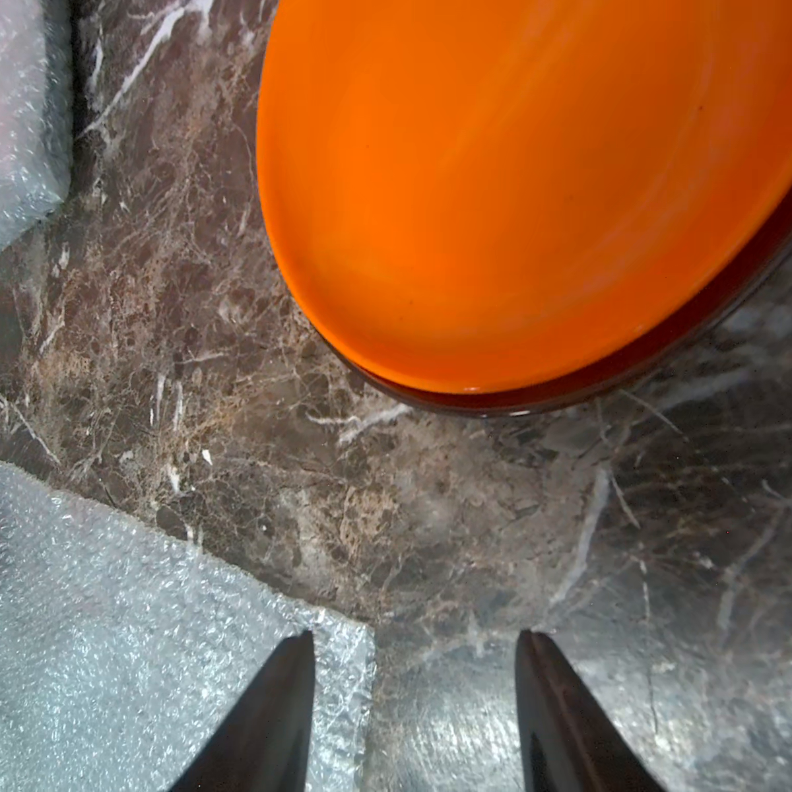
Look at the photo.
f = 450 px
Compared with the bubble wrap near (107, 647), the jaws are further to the right in the image.
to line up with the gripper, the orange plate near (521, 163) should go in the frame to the left.
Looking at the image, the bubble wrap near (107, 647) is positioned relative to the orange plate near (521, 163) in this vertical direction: down.
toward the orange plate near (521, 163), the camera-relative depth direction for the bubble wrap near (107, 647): closer
